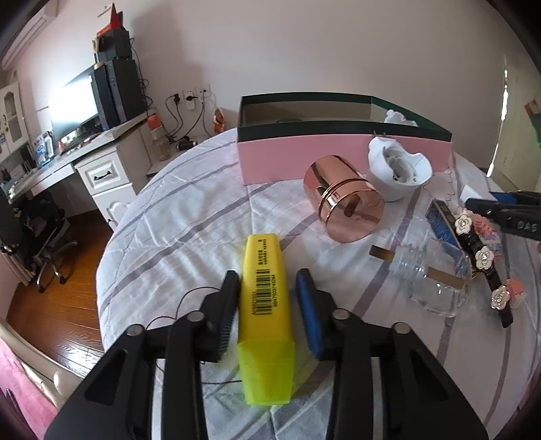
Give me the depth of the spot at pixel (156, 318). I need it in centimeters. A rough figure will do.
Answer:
About 10 cm.
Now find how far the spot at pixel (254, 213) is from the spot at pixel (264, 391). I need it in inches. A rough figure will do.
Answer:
They're about 5 in apart.
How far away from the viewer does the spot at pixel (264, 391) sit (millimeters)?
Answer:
Its depth is about 66 mm.
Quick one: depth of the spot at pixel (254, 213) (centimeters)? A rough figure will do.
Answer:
Close to 17 cm.
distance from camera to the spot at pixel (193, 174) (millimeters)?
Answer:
It's 229 mm away.
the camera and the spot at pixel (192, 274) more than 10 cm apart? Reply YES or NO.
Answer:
YES
